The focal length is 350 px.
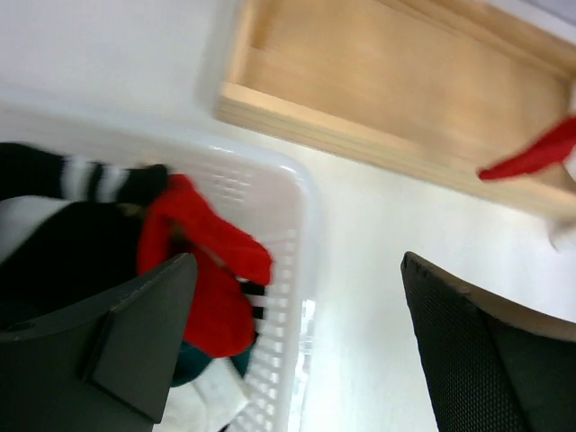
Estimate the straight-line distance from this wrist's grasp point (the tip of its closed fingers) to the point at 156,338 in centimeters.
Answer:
6.2

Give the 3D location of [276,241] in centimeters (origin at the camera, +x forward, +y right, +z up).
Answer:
(30.4, -1.4, -2.2)

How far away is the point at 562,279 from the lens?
0.46 meters

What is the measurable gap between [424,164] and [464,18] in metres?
0.22

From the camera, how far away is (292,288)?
26.4 centimetres

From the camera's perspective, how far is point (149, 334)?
4.14 inches

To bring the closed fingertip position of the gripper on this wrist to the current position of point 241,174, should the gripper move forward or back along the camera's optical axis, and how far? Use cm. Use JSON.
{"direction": "forward", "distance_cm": 12.5}

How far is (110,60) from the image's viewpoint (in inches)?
13.34

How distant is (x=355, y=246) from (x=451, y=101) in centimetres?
24.0

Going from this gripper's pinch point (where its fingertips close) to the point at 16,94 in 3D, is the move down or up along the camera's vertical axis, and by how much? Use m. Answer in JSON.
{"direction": "up", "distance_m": 0.096}

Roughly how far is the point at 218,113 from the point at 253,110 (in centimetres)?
4.5

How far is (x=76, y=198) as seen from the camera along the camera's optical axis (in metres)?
0.20

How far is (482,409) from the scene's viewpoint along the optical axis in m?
0.08

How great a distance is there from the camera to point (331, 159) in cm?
38.9

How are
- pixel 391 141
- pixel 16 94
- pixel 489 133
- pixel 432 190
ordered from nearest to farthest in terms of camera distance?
pixel 16 94 → pixel 391 141 → pixel 432 190 → pixel 489 133

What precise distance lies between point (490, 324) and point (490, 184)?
1.155ft

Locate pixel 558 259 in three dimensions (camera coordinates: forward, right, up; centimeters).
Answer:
(46.2, 35.3, -5.7)

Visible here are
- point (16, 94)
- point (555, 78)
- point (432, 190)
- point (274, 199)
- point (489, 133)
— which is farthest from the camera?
point (555, 78)

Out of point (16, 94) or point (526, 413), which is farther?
point (16, 94)

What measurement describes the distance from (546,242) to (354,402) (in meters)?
0.34

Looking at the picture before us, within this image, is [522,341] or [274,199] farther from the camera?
[274,199]

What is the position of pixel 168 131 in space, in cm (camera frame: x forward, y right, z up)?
(24.2, -8.6, 5.9)

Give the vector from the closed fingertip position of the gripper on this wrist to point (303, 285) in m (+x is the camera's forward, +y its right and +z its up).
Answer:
(0.104, 0.007, -0.031)

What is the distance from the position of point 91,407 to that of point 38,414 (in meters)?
0.01

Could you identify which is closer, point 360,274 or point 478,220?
point 360,274

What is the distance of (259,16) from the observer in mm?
374

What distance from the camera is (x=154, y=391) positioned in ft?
0.36
